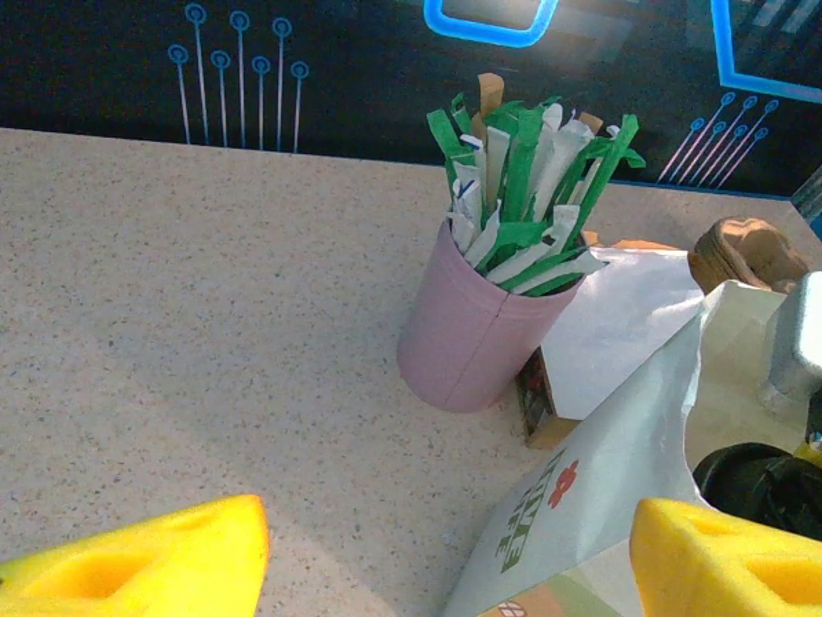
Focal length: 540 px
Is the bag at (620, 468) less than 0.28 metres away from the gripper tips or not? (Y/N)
Y
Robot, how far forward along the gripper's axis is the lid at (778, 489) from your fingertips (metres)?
approx. 0.093 metres
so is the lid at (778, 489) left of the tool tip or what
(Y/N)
N
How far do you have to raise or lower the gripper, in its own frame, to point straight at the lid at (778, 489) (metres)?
0.078 metres down
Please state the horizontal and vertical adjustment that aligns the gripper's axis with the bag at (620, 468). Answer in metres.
0.065 metres right / 0.065 metres down
